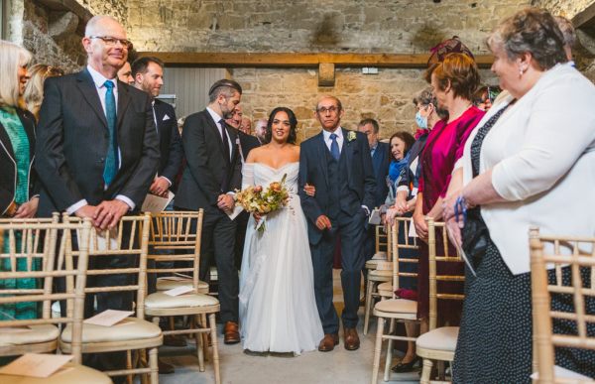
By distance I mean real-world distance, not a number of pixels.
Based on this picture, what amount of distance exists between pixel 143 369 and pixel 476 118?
204 cm

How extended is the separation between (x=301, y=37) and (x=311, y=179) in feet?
17.1

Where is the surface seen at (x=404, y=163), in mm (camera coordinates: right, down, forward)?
(971, -262, 5406)

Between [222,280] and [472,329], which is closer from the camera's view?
[472,329]

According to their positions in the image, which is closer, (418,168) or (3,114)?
(3,114)

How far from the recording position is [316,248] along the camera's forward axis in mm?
4680

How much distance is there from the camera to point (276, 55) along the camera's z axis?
907cm

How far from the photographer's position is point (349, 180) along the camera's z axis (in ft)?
15.4

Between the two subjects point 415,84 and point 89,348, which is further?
point 415,84

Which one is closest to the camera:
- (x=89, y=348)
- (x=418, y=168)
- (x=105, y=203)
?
(x=89, y=348)

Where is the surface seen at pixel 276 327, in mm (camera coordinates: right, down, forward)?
(-156, 997, 4355)

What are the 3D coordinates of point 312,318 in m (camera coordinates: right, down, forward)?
(0.12, 0.97, 4.59)

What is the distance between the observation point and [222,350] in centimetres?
443

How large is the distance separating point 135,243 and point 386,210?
2.37 metres

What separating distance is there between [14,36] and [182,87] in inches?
137

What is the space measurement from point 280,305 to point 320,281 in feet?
1.35

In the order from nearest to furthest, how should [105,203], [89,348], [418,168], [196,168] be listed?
[89,348] → [105,203] → [418,168] → [196,168]

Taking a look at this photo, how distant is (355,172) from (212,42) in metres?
5.48

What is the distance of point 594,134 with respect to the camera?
1740mm

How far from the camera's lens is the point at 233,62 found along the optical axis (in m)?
9.02

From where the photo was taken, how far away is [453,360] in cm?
231

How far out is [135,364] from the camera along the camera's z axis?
3.43 m

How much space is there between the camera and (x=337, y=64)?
30.2 ft
